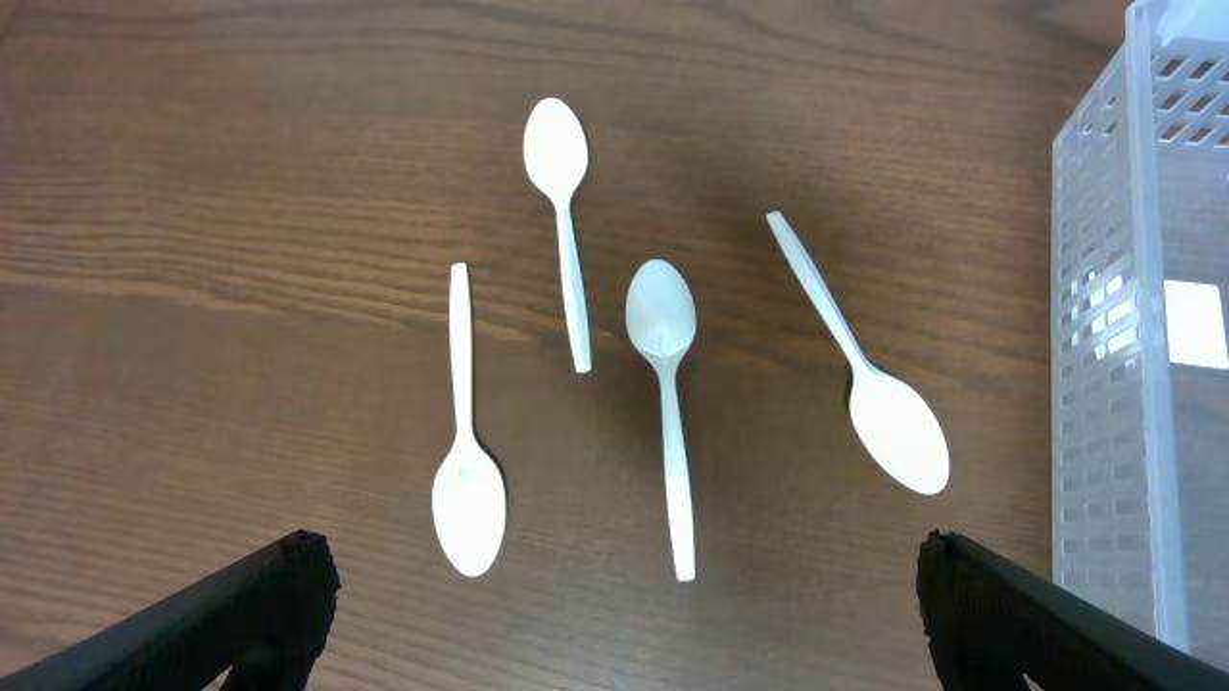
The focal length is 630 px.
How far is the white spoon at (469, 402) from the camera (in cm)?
33.9
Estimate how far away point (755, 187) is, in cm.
36.0
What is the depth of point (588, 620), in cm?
29.4
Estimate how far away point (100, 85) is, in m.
0.439
